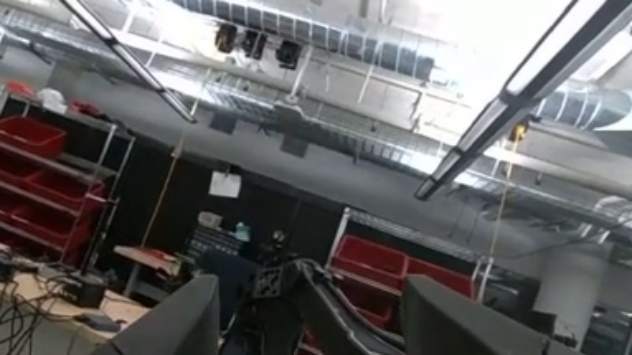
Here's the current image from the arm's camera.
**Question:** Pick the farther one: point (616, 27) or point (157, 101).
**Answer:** Point (157, 101).

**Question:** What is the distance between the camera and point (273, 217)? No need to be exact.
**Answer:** About 490 centimetres.

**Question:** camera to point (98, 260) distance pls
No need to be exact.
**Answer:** About 481 centimetres.

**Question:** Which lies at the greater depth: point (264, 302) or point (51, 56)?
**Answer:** Point (51, 56).

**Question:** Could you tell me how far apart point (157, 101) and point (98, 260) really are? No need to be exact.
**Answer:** About 169 centimetres.

